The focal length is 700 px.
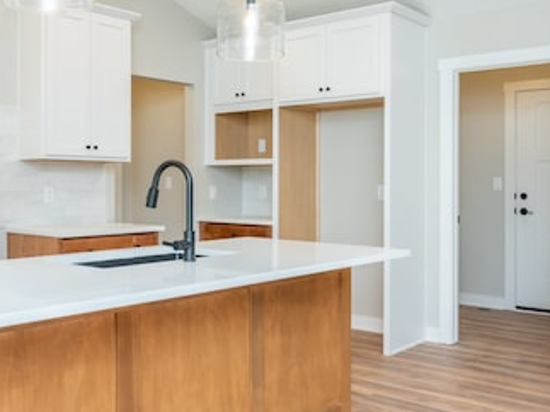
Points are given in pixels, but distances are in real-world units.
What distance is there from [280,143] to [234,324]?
2910mm

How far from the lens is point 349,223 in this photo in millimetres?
5740

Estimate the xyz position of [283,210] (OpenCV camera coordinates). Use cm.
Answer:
(6, 3, 553)

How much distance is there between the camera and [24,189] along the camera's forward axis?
182 inches

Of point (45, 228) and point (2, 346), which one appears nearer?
point (2, 346)

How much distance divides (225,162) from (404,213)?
166 centimetres

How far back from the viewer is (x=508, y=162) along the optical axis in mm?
6685

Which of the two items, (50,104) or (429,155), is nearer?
(50,104)

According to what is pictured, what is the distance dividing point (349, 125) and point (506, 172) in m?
1.85

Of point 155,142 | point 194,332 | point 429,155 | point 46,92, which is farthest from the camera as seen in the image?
point 155,142

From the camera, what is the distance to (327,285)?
3.28 m

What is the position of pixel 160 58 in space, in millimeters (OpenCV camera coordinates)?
(-921, -1188, 5585)

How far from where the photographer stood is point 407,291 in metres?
5.12

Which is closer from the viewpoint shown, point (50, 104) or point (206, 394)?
point (206, 394)

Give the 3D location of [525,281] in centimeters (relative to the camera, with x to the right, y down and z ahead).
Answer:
(225, 68, 661)

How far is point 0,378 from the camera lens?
1925mm

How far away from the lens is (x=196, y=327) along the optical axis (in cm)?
257

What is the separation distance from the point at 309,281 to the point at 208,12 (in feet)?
10.9

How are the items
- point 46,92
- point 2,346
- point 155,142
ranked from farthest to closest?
point 155,142, point 46,92, point 2,346

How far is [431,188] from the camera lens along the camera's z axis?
5289 mm

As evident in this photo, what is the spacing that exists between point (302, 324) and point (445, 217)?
2.46 m

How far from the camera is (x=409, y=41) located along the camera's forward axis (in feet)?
16.6

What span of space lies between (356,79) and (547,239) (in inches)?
104
